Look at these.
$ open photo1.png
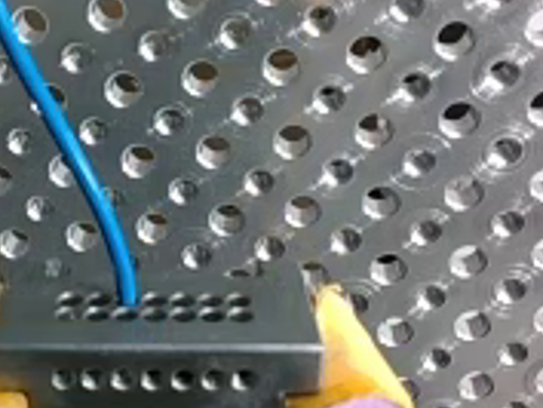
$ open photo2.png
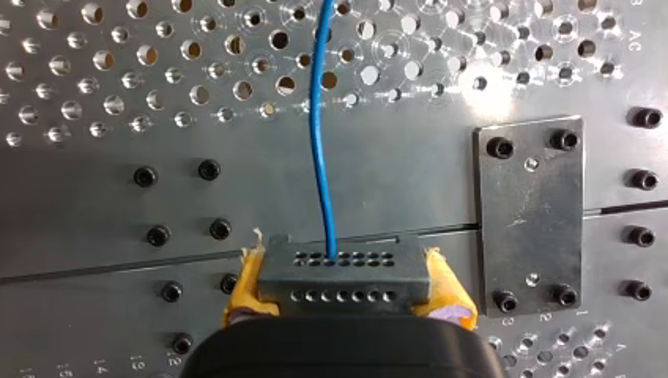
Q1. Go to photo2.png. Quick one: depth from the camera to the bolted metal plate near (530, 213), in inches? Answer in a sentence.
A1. The bolted metal plate near (530, 213) has a depth from the camera of 9.3 inches.

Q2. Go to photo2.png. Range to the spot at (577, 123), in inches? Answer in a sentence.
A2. From the lens, the spot at (577, 123) is about 8.8 inches away.

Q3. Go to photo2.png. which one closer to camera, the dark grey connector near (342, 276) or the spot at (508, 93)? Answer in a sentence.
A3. Of the dark grey connector near (342, 276) and the spot at (508, 93), the lower depth value goes to the dark grey connector near (342, 276).

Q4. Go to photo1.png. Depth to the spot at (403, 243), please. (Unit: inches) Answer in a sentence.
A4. The spot at (403, 243) appears at a camera distance of 9.8 inches.

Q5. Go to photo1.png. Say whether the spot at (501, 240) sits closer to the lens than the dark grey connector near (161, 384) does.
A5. no

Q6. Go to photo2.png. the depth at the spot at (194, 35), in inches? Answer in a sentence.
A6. From the lens, the spot at (194, 35) is about 8.4 inches away.

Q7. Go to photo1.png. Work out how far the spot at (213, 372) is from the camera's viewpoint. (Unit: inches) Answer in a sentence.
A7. The spot at (213, 372) has a depth from the camera of 4.4 inches.

